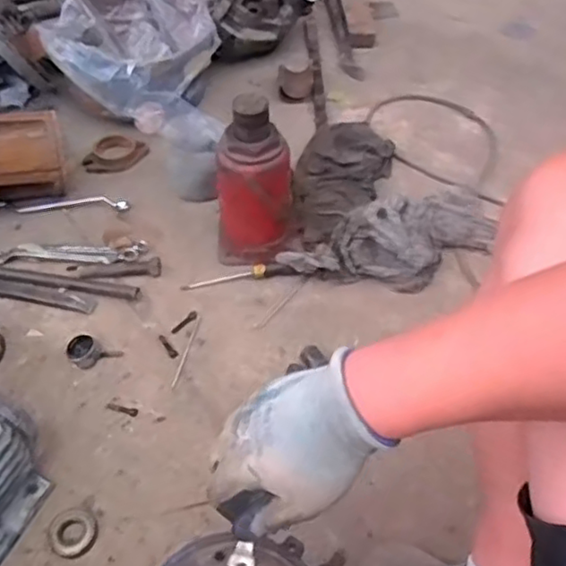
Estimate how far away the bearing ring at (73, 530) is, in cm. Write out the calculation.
Endpoints: (73, 508), (73, 558)
True size ≈ 6.4 cm
Size in the image = 558 − 508 = 50 px
Focal length ≈ 670 px
Distance = focal length × true size / size in the image = 670 × 6.4 / 50 = 85.8 cm
